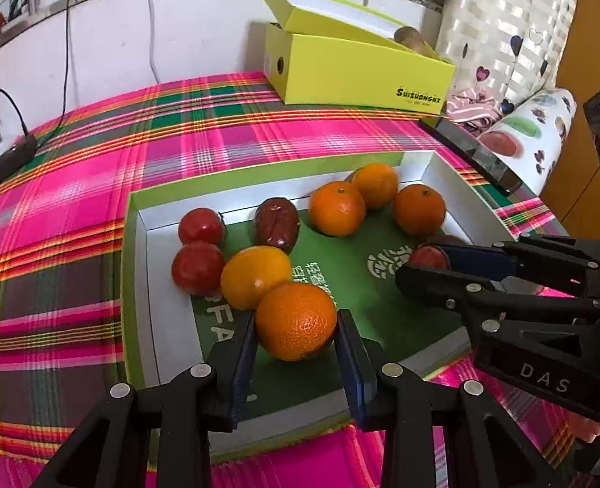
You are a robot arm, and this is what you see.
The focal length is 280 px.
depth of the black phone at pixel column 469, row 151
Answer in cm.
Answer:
approx. 29.5 centimeters
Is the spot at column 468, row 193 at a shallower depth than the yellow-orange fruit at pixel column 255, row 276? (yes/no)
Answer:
no
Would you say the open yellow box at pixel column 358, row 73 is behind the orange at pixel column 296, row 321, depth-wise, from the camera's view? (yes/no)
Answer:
yes
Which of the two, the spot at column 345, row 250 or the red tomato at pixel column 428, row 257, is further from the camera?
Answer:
the spot at column 345, row 250
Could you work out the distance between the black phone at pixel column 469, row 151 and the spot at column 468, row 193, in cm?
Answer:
approx. 15.5 centimeters
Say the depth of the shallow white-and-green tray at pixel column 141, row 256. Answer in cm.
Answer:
approx. 14.6 centimeters
